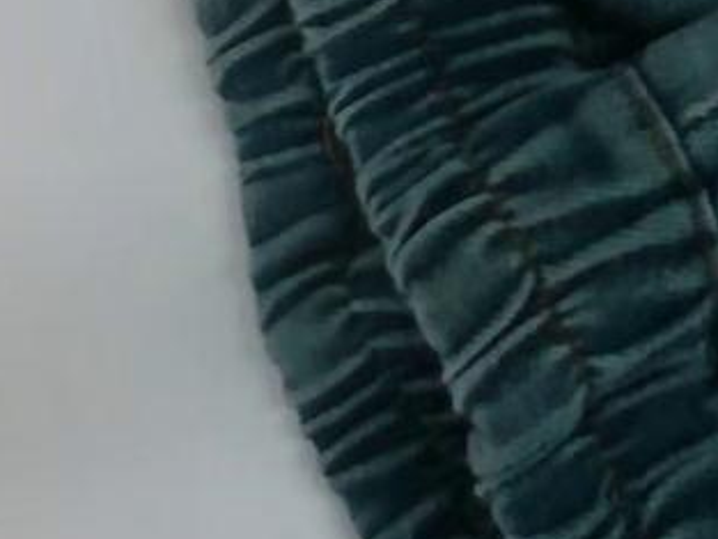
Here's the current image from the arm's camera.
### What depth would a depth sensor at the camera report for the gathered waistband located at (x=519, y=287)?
0.181 m

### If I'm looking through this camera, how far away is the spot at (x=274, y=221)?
0.198 m

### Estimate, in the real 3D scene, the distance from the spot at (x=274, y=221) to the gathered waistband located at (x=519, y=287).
0.038 m

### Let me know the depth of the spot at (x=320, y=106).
0.199 m

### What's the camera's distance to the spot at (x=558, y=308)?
0.181 m

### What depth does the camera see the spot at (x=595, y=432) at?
0.181 m

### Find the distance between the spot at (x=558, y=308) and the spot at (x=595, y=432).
0.017 m

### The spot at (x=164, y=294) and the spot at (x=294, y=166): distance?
0.026 m

